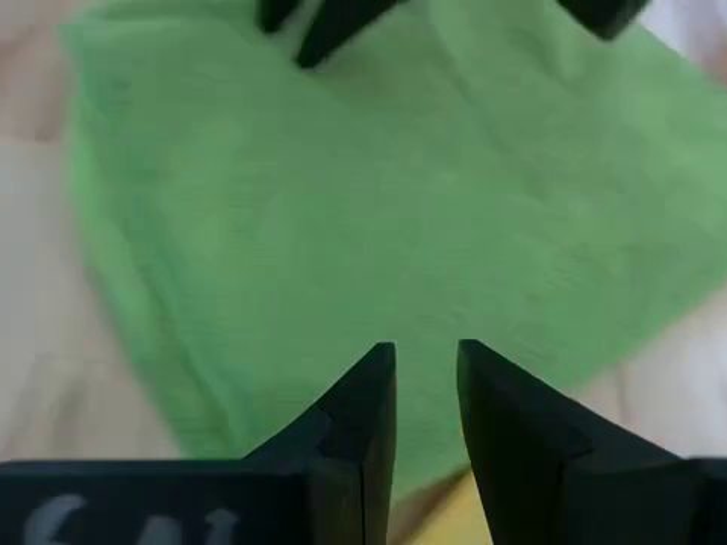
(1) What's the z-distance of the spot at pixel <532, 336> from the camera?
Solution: around 16.6 cm
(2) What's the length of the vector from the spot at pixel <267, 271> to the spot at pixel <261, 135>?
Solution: around 5.7 cm
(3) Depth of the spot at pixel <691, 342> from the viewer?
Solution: around 18.1 cm
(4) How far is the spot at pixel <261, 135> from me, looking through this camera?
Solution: around 18.3 cm
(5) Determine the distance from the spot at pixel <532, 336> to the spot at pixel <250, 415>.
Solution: around 9.5 cm
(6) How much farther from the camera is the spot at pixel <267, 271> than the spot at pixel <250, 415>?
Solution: around 2.3 cm
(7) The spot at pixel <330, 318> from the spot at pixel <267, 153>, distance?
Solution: around 6.8 cm
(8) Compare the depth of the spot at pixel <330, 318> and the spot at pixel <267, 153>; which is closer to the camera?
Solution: the spot at pixel <330, 318>
